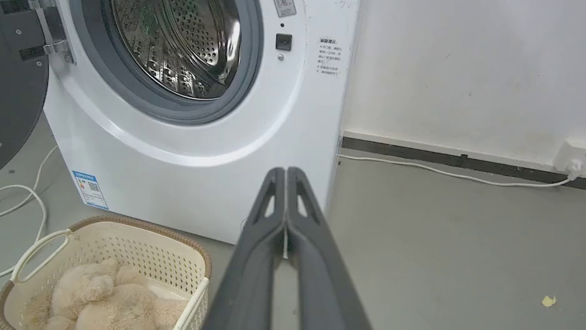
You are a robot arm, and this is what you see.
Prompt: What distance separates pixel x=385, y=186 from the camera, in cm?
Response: 94.2 centimetres.

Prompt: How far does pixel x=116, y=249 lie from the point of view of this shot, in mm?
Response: 603 millimetres.

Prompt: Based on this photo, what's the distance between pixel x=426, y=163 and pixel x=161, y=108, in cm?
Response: 84.2 centimetres.

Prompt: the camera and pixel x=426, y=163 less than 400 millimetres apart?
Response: No.

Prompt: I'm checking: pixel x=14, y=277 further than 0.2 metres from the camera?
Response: Yes.

